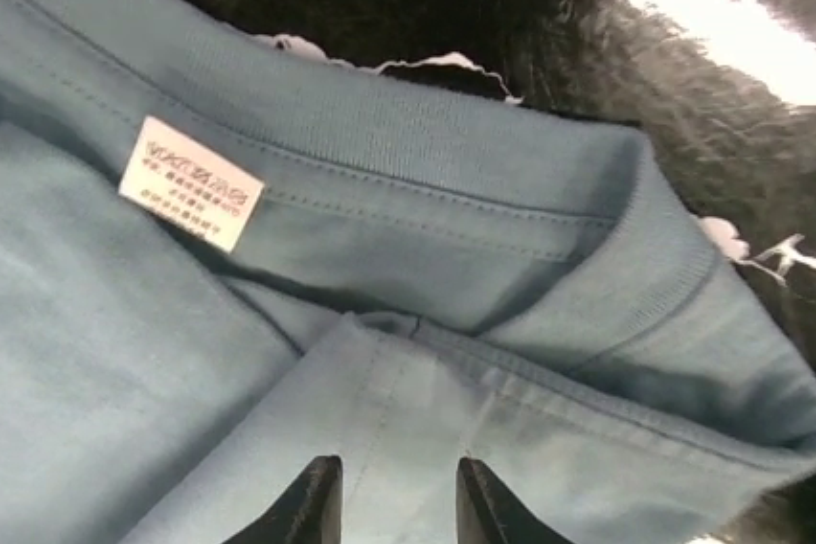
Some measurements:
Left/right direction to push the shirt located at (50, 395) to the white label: right.
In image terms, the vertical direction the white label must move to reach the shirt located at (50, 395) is down.
